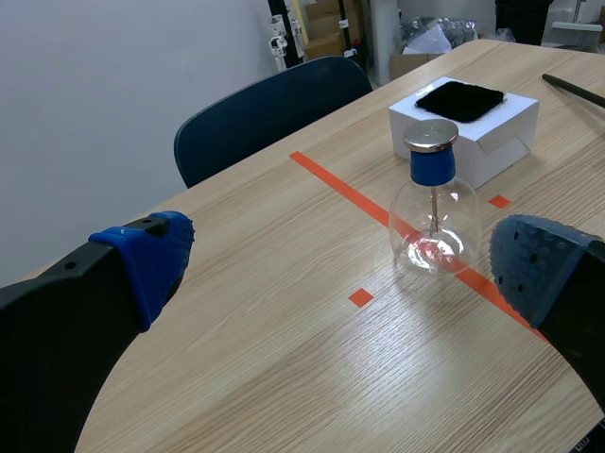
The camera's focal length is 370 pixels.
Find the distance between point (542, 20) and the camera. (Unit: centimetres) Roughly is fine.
203 centimetres
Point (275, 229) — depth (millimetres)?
517 millimetres
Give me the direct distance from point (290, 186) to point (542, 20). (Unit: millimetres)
2256 millimetres
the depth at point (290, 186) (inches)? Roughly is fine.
23 inches
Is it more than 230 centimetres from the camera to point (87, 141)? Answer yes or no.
no
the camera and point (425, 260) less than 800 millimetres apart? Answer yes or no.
yes
